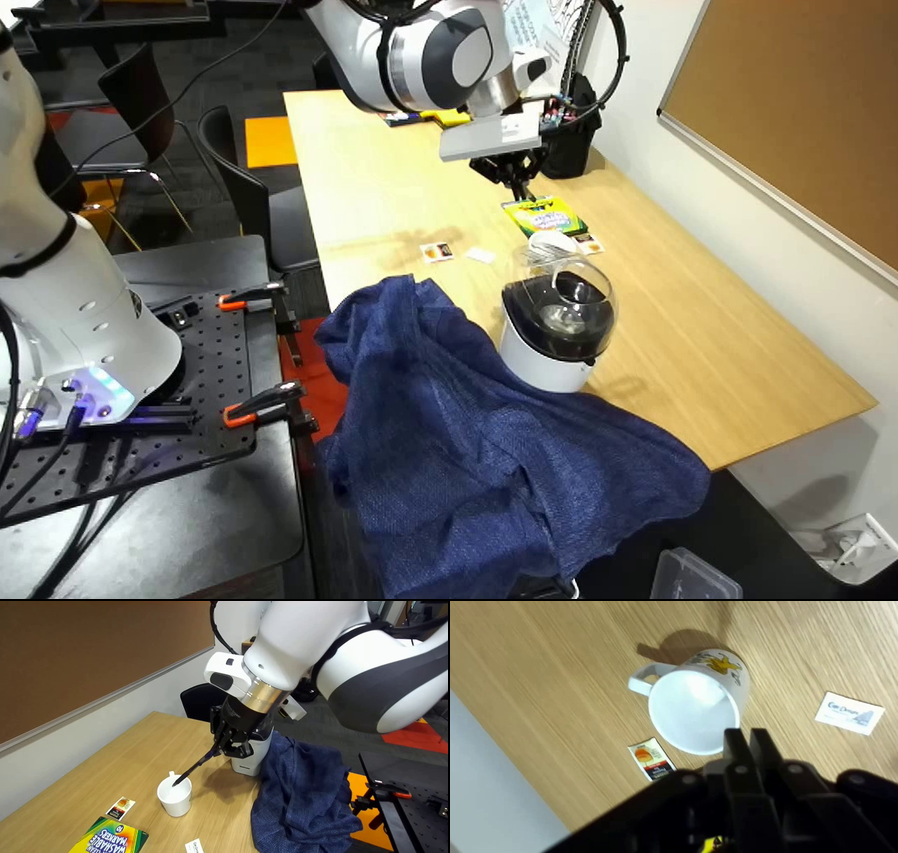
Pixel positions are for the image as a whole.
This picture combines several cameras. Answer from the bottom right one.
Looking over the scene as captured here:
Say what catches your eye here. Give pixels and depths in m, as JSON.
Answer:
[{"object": "mug", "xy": [695, 717], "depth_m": 0.411}]

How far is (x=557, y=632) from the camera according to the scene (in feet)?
1.61

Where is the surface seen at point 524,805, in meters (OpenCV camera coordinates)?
(-0.283, 0.148, 0.712)

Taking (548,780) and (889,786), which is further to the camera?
(548,780)

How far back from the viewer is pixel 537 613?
19.16 inches

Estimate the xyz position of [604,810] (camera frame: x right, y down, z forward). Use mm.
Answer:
(-118, 142, 645)

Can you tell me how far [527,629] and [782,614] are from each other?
0.34 meters

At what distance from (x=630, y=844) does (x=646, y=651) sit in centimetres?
37.5

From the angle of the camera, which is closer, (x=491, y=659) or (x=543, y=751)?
(x=491, y=659)

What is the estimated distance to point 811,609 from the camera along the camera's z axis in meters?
0.35

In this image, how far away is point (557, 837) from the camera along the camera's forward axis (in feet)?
2.43

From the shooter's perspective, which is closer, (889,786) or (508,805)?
(889,786)

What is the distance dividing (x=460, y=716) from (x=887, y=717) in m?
0.67

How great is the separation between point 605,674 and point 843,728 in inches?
11.75

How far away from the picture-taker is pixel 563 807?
0.69 m

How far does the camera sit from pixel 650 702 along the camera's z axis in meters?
0.37

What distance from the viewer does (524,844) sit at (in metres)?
0.69

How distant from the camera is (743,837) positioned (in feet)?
0.29
